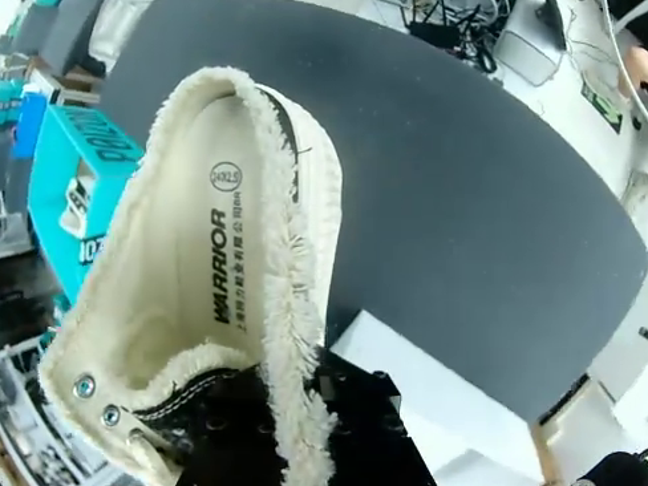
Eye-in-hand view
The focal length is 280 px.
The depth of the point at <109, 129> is 424 millimeters.
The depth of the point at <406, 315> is 354 millimeters.
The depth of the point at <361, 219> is 354 millimeters.
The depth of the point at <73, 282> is 394 millimeters.
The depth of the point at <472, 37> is 753 millimeters.
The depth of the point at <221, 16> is 362 millimeters.
